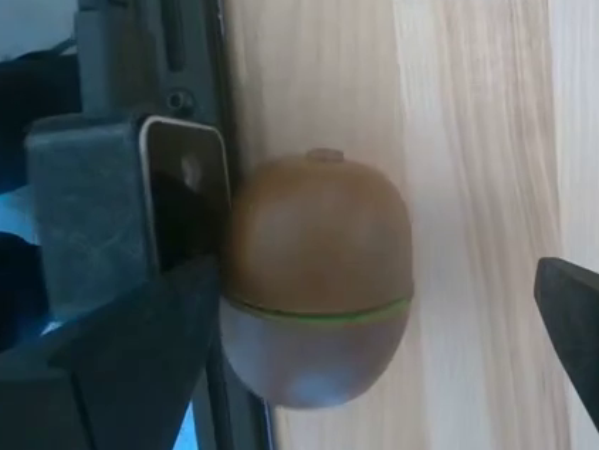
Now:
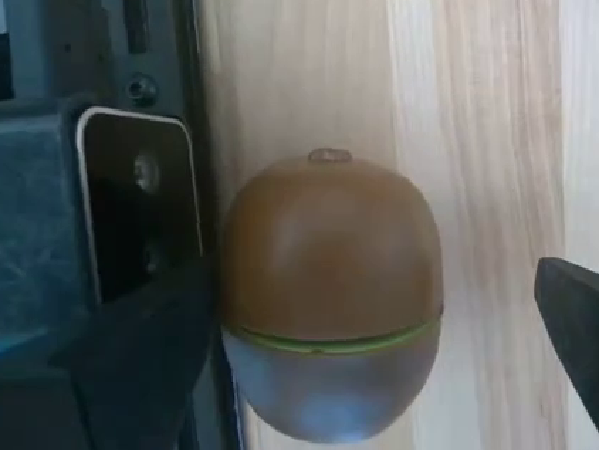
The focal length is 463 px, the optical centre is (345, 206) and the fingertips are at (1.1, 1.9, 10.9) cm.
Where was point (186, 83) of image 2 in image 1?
[218, 96]
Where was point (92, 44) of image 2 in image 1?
[143, 65]
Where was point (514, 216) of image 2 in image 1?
[513, 208]
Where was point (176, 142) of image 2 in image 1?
[212, 146]
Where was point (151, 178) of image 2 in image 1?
[193, 176]
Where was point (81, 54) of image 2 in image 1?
[134, 73]
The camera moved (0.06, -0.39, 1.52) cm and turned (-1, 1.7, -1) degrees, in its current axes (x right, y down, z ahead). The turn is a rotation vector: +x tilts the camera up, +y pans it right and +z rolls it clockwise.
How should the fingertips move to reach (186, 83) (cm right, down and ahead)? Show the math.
Same point in image 1: (218, 96)
Lens distortion: small
Without the rotation = (218, 96) rotated by (1, -1.7, 1) degrees = (205, 84)
Disparity in x = 205 - 186 = 19 px
Pixels from centre = 205 - 345 = -140 px
Depth = (focal length × move right - pixels from centre × move ahead) / disparity = (463 × 0.06 - (-140) × 1.52) / 19 = (27.78 - (-212.8)) / 19 = 240.58 / 19 = 12.7 cm
Right of the camera = (x - centre x) × depth / focal length = (186 - 345) × 12.7 / 463 = -4.4 cm
Down from the camera = (y - centre y) × depth / focal length = (83 - 206) × 12.7 / 463 = -3.4 cm
From the fingertips = (right, down, depth) - fingertips = (-4.4, -3.4, 12.7) - (1.1, 1.9, 10.9) = (-5.5, -5.3, 1.8) cm
Between the fingers? no
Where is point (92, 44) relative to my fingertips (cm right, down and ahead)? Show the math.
Same point in image 1: (143, 65)
Lens distortion: small
Without the rotation = (143, 65) rotated by (1, -1.7, 1) degrees = (128, 50)
Disparity in x = 128 - 92 = 36 px
Pixels from centre = 128 - 345 = -217 px
Depth = (focal length × move right - pixels from centre × move ahead) / disparity = (463 × 0.06 - (-217) × 1.52) / 36 = (27.78 - (-329.84)) / 36 = 357.62 / 36 = 9.9 cm
Right of the camera = (x - centre x) × depth / focal length = (92 - 345) × 9.9 / 463 = -5.4 cm
Down from the camera = (y - centre y) × depth / focal length = (44 - 206) × 9.9 / 463 = -3.5 cm
From the fingertips = (right, down, depth) - fingertips = (-5.4, -3.5, 9.9) - (1.1, 1.9, 10.9) = (-6.5, -5.4, -1.0) cm
Between the fingers? no
